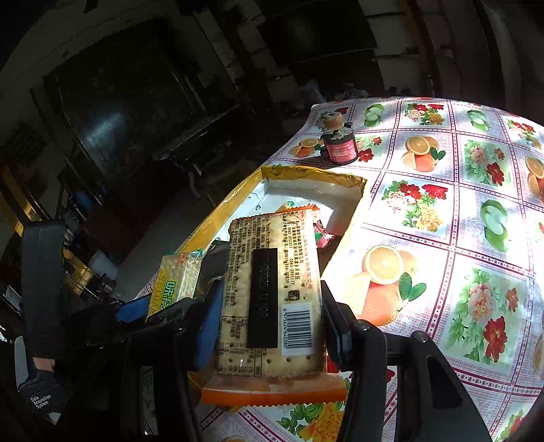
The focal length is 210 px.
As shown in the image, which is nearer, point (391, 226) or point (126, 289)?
point (391, 226)

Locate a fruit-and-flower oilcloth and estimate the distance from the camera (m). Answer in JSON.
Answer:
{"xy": [442, 238], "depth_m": 0.173}

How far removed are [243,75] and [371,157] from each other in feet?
9.262

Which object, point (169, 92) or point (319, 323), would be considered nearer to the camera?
point (319, 323)

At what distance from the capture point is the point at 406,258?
18.3 cm

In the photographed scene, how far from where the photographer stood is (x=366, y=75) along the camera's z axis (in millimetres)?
1582

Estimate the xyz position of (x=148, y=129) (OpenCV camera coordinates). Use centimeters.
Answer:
(-169.3, -141.4, 234.1)

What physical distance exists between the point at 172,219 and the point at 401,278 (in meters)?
2.456

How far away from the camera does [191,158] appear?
1.523 metres

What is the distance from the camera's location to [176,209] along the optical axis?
7.912 ft

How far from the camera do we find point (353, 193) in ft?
0.850

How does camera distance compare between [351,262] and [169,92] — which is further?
[169,92]

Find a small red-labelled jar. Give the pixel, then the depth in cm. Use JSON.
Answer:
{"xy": [340, 149], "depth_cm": 32.0}

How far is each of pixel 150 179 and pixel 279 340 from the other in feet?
9.721

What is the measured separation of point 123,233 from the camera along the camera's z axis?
2.255 meters

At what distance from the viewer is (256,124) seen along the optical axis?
1.699 meters

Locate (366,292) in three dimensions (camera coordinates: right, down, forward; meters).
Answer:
(0.094, 0.061, 0.181)

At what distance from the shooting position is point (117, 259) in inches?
86.73
